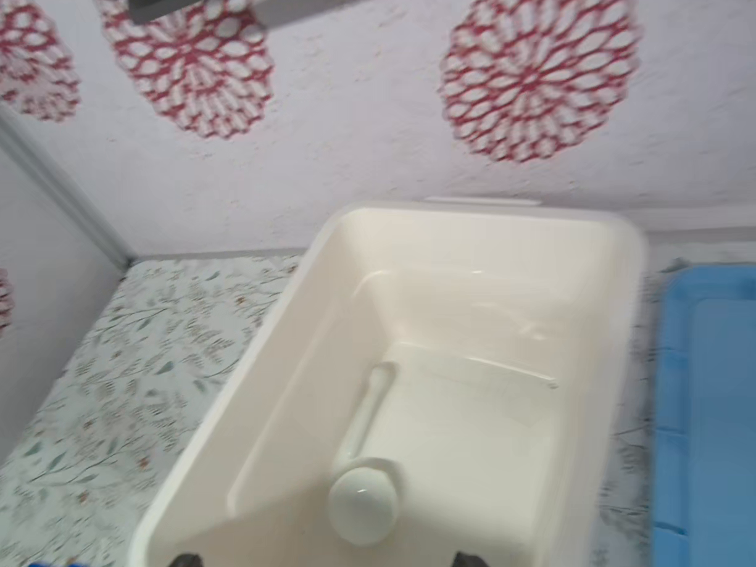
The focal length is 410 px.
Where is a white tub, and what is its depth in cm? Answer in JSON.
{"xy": [490, 297], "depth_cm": 36.3}
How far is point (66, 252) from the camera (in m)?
0.765
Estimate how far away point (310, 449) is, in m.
0.392
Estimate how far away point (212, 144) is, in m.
0.573
